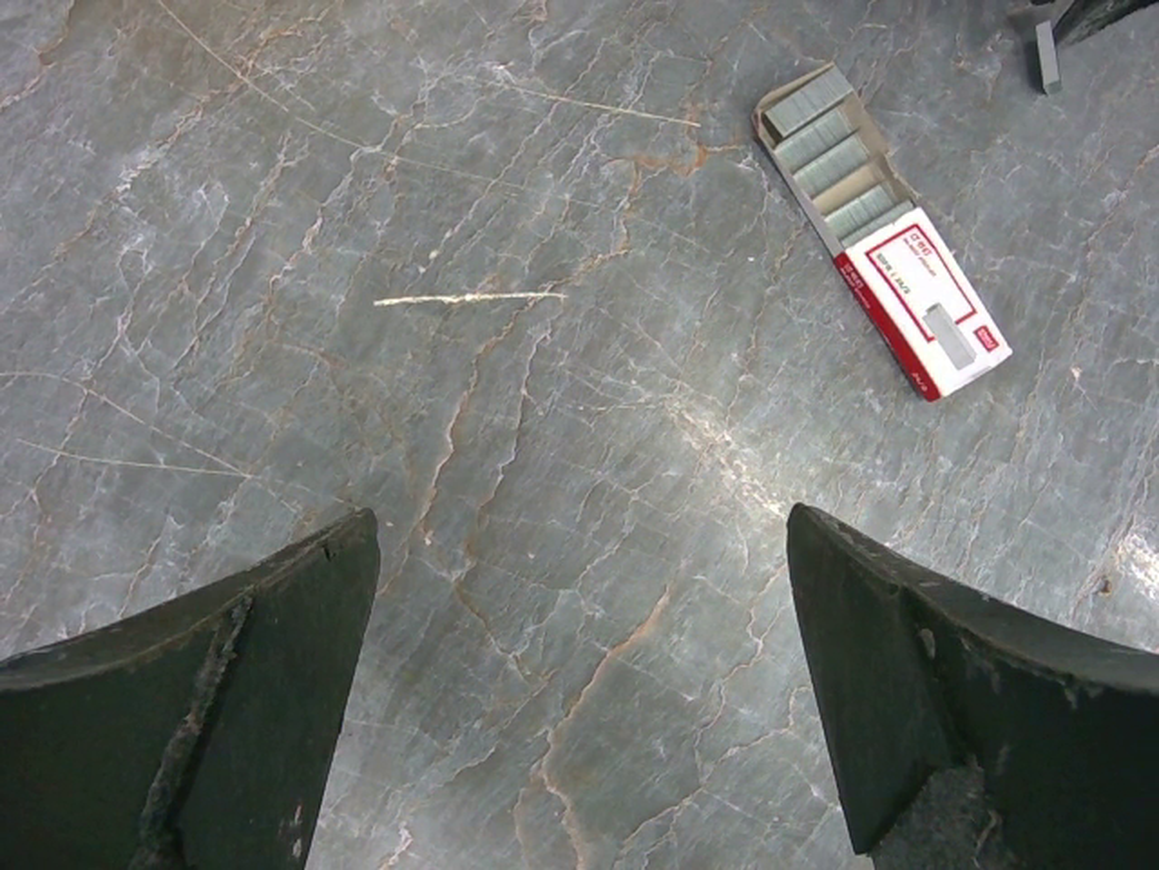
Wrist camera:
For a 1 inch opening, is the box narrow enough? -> No
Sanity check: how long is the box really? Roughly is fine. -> Approximately 5 inches.
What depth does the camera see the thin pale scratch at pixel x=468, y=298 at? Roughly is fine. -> The thin pale scratch at pixel x=468, y=298 sits about 10 inches away.
